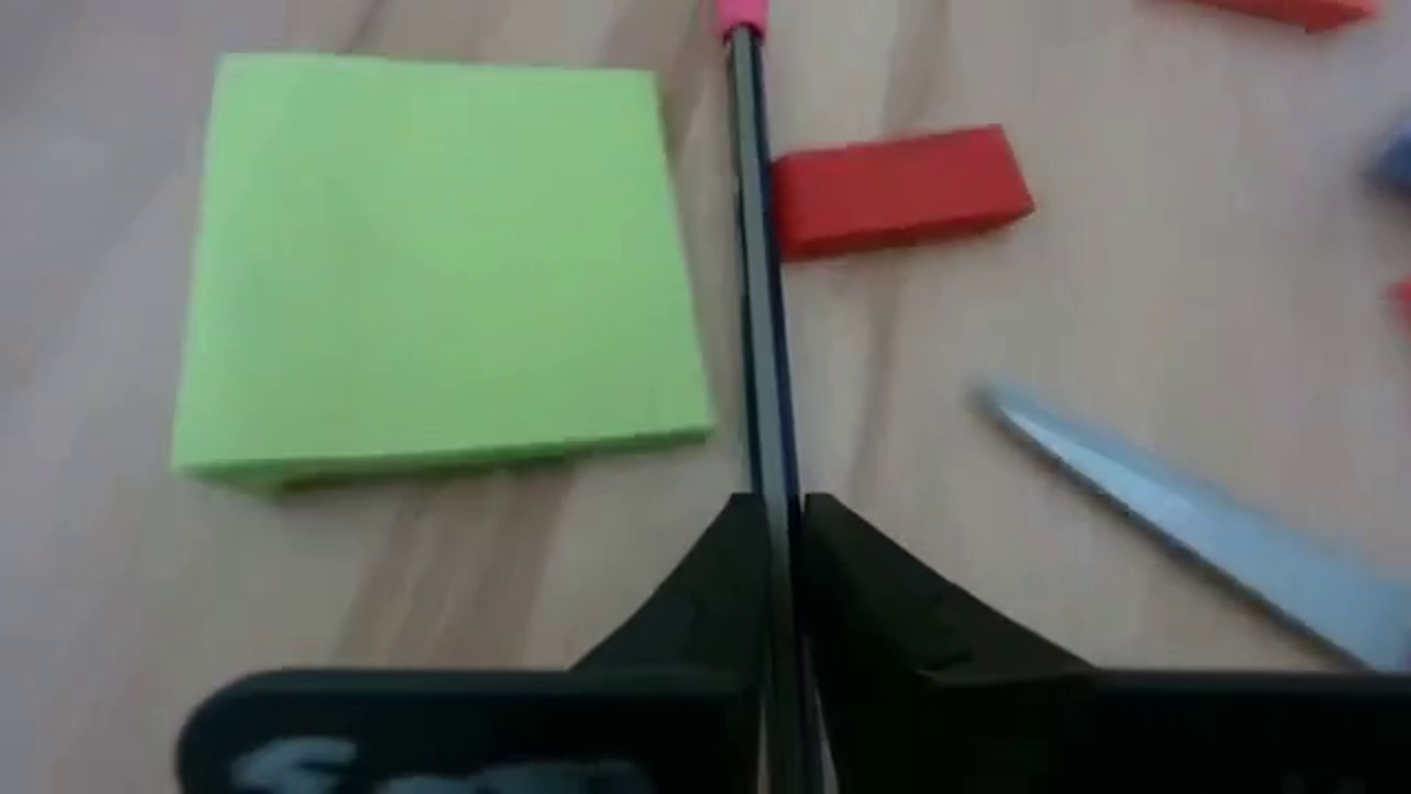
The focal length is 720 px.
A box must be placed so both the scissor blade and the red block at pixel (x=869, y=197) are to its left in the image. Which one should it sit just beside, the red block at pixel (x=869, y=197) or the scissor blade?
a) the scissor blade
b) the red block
a
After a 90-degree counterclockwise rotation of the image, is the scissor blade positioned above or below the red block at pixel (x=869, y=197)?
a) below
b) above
b
